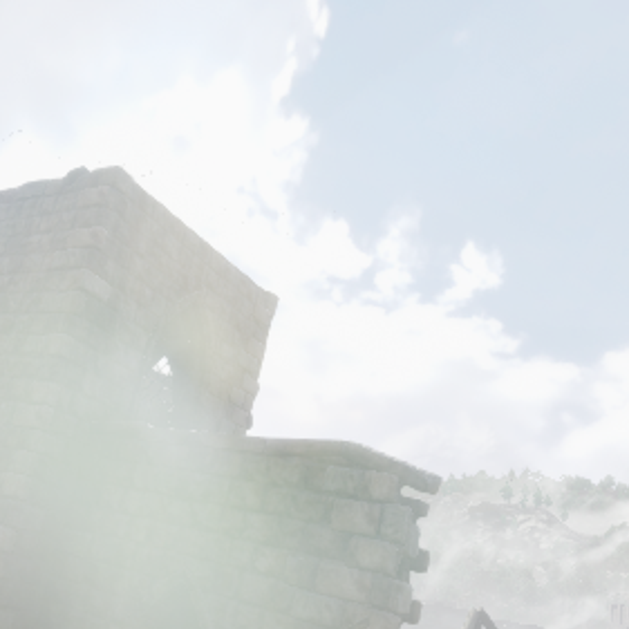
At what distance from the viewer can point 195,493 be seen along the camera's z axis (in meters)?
10.6

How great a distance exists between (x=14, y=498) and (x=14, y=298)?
399 cm

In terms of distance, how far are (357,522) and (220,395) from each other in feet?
22.7

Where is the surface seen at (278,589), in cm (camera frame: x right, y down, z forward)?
(-52, 377, 943)

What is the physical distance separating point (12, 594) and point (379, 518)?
6.09m

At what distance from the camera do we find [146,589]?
33.8ft

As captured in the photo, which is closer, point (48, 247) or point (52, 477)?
point (52, 477)

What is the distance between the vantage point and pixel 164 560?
1038cm

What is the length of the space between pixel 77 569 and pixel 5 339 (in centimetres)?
444

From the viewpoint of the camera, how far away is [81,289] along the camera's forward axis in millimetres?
12100

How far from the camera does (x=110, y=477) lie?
453 inches

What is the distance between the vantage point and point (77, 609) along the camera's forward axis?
10.7 metres

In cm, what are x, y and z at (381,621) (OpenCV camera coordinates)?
(77, 378, 868)

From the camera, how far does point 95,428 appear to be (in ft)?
39.6

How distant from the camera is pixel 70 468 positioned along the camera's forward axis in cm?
1174

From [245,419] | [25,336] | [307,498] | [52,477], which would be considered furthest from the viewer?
[245,419]

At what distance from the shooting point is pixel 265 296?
17.3 metres

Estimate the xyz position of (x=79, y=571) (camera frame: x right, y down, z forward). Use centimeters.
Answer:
(-388, 429, 1100)

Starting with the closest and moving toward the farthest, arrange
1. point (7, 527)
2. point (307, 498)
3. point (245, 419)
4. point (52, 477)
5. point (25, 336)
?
point (307, 498), point (7, 527), point (52, 477), point (25, 336), point (245, 419)

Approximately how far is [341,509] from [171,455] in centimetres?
314

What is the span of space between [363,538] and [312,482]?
1085 mm

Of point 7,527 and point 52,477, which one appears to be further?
point 52,477
